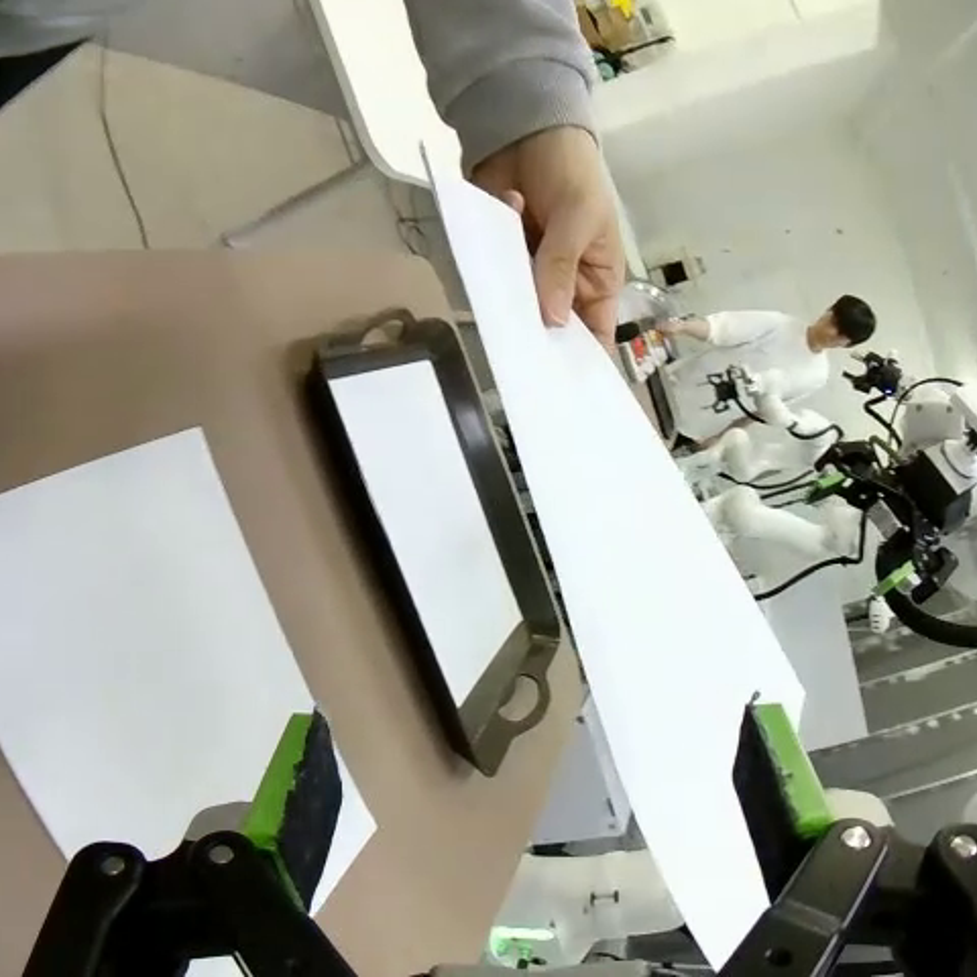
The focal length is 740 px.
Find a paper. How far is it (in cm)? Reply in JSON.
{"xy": [395, 418], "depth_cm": 65.4}
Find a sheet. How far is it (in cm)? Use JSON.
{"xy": [106, 615], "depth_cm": 32.3}
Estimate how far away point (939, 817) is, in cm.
344.4
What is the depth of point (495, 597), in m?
0.753
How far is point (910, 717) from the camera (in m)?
4.282
